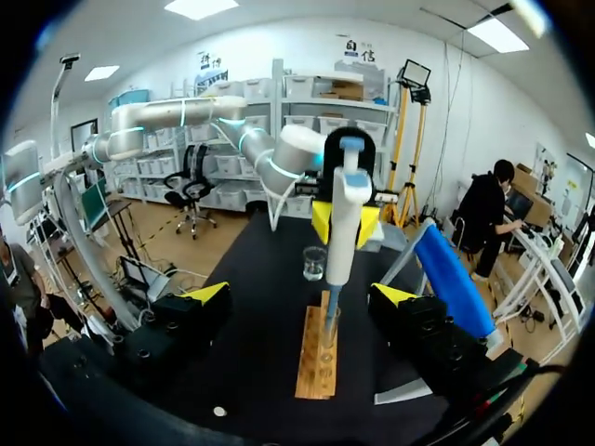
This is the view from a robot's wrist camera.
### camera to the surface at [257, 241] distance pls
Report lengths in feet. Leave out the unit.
2.4

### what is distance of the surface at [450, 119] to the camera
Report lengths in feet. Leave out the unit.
5.7

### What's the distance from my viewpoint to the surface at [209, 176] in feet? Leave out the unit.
7.1

